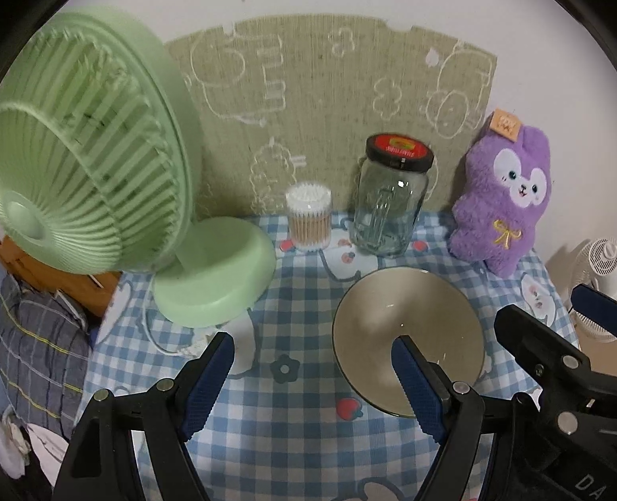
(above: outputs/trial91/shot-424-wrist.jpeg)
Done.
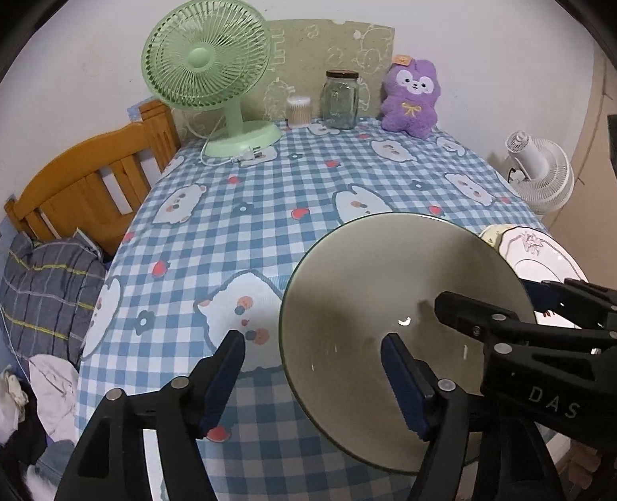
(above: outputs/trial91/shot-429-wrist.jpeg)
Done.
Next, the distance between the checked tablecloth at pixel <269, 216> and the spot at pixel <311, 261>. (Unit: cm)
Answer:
Roughly 19.6 cm
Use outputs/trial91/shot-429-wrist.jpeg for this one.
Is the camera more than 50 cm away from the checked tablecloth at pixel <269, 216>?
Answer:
No
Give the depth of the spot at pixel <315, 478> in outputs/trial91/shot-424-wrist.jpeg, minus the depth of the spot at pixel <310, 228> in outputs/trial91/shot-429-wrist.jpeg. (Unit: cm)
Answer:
-14.1 cm
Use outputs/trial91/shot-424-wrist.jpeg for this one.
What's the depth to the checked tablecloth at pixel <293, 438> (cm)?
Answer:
Roughly 16.6 cm
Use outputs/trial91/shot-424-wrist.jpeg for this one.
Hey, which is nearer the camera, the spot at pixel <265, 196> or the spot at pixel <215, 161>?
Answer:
The spot at pixel <215, 161>
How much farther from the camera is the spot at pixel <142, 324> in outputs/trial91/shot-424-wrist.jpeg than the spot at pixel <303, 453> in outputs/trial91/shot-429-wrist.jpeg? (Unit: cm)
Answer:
11.7 cm
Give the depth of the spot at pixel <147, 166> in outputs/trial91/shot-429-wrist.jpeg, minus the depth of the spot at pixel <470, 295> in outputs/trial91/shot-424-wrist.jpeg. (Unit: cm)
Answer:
30.8 cm
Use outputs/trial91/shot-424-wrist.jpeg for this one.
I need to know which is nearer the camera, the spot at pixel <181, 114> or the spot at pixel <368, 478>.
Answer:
The spot at pixel <181, 114>
